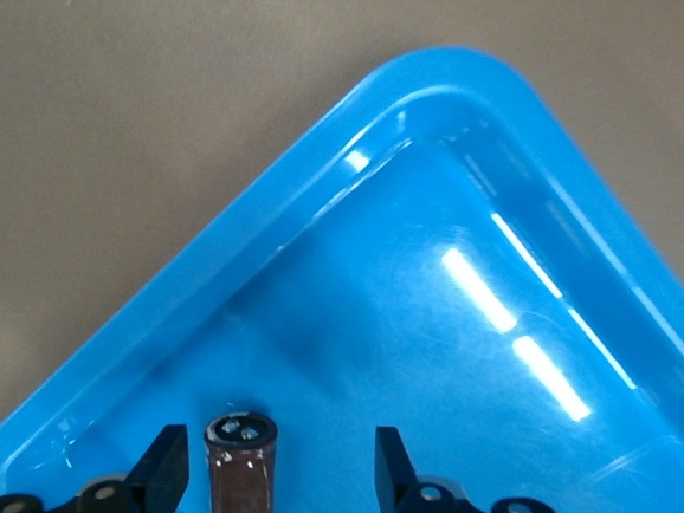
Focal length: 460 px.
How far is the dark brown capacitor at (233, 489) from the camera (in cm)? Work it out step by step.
Real span ≈ 2.4 cm
Opposite edges: (210, 489), (273, 489)
Span in pixels = 273 − 210 = 63 px
Distance from the camera = focal length × real span / span in pixels = 460 × 2.4 / 63 = 17.5 cm
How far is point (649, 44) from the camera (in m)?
0.158
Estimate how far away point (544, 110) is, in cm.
13.8
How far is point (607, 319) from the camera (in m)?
0.173
